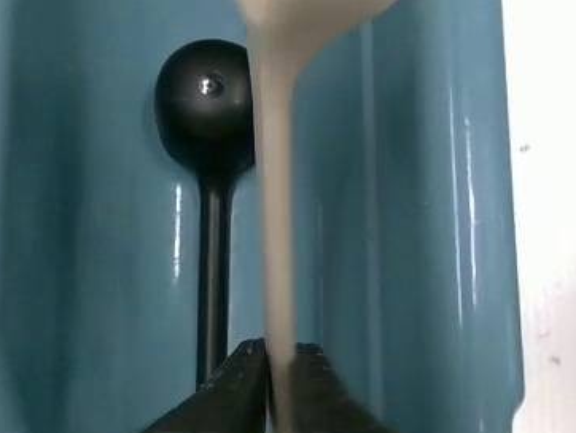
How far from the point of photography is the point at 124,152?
0.747 feet

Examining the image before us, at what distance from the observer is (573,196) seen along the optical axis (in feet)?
0.853

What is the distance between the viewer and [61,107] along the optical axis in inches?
8.01

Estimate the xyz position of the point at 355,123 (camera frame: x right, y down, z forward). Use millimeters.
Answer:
(22, -30, 210)

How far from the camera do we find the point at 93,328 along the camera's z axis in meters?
0.206

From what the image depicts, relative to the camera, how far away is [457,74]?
166mm

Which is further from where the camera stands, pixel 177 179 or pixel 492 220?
pixel 177 179

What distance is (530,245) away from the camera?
0.253 metres

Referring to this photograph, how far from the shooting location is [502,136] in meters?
0.165

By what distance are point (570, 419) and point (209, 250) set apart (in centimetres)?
15.7

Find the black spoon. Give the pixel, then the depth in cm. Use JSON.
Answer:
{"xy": [206, 94], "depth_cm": 21.8}

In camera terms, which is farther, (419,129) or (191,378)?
(191,378)

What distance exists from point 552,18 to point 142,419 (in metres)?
0.239

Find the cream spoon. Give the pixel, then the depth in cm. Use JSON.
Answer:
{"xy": [274, 201], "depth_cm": 11.5}

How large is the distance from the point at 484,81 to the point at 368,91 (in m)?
0.046

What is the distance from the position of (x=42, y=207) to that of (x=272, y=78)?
0.111m

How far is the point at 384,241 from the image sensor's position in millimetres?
184

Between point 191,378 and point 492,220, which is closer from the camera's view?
point 492,220

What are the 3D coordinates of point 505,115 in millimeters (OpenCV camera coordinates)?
(57, -26, 167)
